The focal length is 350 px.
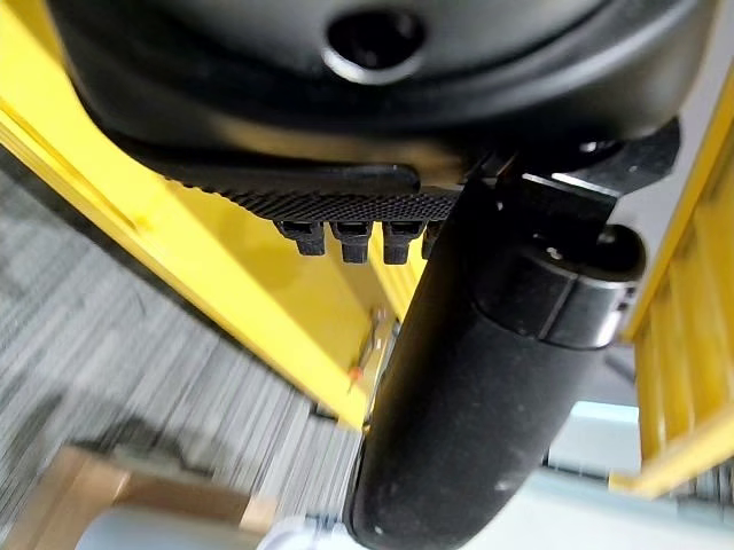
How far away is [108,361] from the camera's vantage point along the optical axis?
0.63 m

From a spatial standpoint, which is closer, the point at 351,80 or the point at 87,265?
the point at 351,80

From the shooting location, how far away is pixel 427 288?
2.67 inches

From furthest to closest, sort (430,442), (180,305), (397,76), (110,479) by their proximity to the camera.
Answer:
(180,305) > (110,479) > (430,442) > (397,76)

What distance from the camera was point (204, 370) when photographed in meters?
0.82

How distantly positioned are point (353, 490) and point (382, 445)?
26 mm

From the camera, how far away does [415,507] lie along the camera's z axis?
84mm

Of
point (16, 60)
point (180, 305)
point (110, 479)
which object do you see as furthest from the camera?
point (180, 305)

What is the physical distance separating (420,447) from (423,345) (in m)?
0.03

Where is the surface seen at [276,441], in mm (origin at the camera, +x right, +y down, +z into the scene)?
(-327, 470, 1069)

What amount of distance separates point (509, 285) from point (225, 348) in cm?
92.7

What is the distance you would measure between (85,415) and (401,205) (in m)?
0.77

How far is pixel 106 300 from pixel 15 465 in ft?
0.90

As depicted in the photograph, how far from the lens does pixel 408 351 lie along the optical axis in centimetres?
7.2

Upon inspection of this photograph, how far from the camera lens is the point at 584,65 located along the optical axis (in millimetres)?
42

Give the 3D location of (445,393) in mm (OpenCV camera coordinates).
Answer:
(12, 21, 68)

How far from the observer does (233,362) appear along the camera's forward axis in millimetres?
897

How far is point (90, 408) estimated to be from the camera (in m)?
0.60

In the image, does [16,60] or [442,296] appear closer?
[442,296]

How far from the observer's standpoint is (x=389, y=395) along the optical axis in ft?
0.26

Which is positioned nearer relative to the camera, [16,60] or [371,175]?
[371,175]

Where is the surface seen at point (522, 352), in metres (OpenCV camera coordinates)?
(0.024, 0.011, 0.061)

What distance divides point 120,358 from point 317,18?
2.590 feet
